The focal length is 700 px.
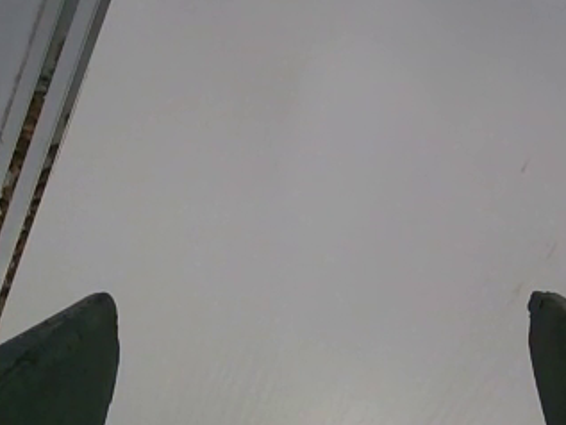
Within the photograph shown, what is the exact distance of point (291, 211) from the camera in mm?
279

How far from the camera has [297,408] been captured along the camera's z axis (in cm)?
28.4

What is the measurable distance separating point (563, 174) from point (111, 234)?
18.7 cm

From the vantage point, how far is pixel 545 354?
13.5 centimetres

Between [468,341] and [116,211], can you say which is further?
[116,211]

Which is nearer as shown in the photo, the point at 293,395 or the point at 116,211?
the point at 293,395

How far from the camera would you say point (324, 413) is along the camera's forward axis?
280mm

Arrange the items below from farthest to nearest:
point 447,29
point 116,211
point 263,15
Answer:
point 116,211
point 263,15
point 447,29

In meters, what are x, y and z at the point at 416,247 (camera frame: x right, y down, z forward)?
(0.051, 0.013, 0.263)

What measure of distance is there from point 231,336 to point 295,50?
0.391 ft

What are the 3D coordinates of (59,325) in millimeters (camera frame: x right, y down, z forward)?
(-39, 20, 125)

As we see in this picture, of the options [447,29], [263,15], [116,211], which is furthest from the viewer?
[116,211]

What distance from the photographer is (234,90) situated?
0.283 metres

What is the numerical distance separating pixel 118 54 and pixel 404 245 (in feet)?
0.474

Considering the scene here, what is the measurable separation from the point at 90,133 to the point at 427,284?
15.8 cm

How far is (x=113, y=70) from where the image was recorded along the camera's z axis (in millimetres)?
301

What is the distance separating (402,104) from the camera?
0.261m

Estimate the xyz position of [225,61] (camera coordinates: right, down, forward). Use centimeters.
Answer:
(-2.3, -6.1, 28.3)

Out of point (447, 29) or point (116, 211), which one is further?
point (116, 211)

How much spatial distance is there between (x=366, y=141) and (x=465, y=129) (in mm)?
37

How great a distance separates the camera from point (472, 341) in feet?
0.848

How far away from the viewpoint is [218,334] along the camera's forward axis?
0.963ft

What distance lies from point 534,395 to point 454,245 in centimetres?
6.4
